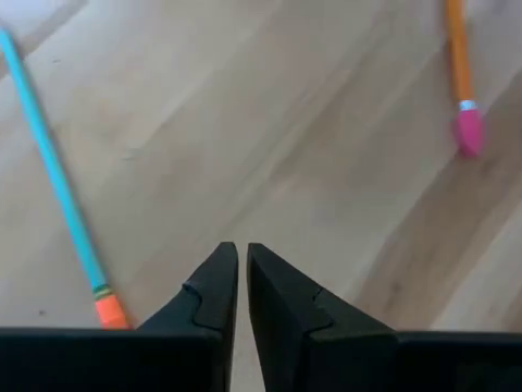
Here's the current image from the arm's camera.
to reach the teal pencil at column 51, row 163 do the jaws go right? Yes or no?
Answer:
No.
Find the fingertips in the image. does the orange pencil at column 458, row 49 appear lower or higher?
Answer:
The orange pencil at column 458, row 49 is higher in the image.
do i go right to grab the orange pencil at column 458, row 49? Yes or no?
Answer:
Yes.
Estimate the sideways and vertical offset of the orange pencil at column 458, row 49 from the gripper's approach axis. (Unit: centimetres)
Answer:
You'd move 13.5 cm right and 6.8 cm up.
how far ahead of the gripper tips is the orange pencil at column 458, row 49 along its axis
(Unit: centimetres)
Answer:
Roughly 13.1 cm ahead of the tips.
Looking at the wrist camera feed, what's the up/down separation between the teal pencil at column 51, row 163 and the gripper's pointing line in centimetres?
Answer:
Roughly 1.0 cm up.
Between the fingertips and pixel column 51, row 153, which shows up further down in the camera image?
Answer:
The fingertips are further down in the camera image.
